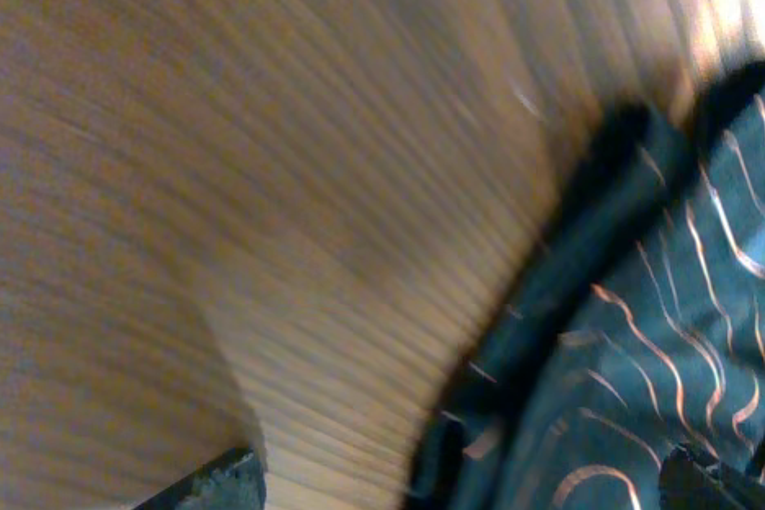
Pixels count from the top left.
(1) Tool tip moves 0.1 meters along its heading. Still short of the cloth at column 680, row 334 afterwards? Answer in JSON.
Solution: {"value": false}
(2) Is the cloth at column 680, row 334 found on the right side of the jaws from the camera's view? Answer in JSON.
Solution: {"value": true}
